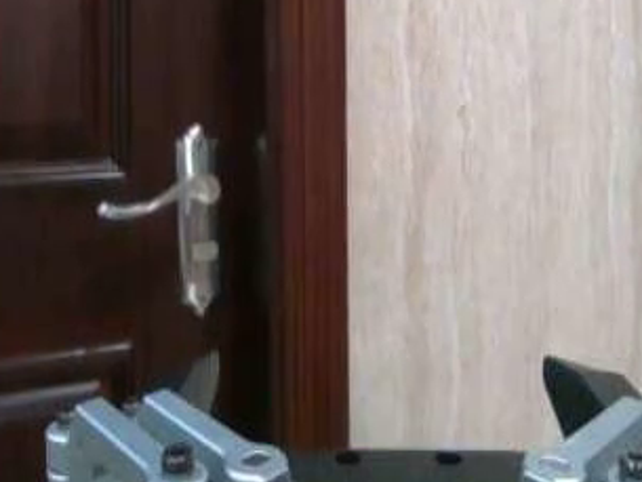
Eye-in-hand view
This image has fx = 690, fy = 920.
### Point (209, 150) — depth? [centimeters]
The camera is 74.3 cm from point (209, 150).

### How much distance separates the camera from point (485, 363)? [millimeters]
Approximately 775 mm.

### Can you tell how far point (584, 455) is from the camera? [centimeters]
I'd estimate 13.7 cm.

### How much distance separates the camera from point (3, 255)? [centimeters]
Point (3, 255) sits about 69.5 cm away.

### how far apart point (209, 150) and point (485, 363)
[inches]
Around 14.0 in.

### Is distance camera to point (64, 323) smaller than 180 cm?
yes

